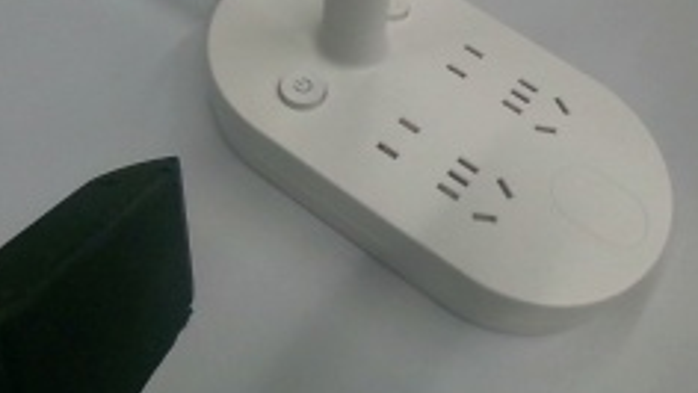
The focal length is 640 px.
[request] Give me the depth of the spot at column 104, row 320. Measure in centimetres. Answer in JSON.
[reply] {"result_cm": 7.6}
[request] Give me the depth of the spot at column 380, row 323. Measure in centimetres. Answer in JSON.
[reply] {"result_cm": 21.7}
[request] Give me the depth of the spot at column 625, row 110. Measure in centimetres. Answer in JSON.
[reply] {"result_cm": 22.8}
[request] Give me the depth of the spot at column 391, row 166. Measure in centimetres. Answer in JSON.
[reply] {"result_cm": 20.9}
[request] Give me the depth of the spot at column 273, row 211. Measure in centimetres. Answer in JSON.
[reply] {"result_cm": 23.2}
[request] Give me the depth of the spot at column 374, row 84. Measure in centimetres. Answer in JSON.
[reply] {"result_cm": 22.3}
